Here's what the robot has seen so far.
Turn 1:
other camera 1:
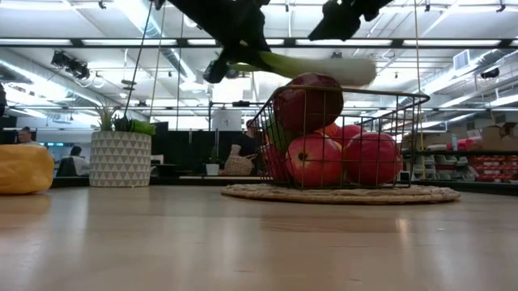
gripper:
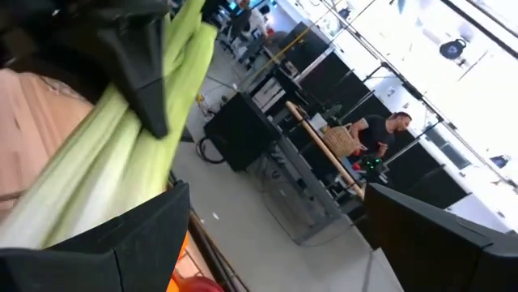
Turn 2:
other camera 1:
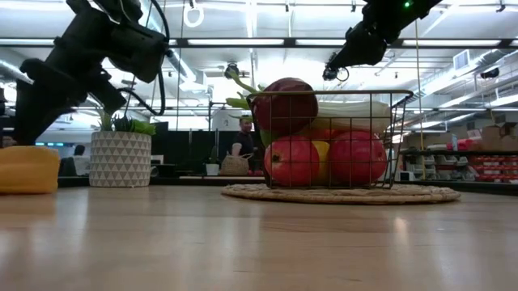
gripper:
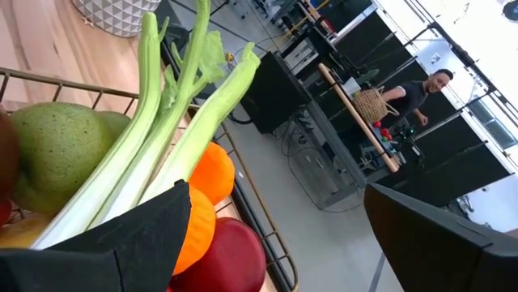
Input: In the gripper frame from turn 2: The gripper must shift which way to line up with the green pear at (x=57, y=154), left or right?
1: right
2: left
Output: 2
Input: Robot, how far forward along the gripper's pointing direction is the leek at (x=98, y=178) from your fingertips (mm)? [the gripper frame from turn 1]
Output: 23mm
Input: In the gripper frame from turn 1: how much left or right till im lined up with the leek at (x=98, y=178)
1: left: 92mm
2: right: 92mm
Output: 1
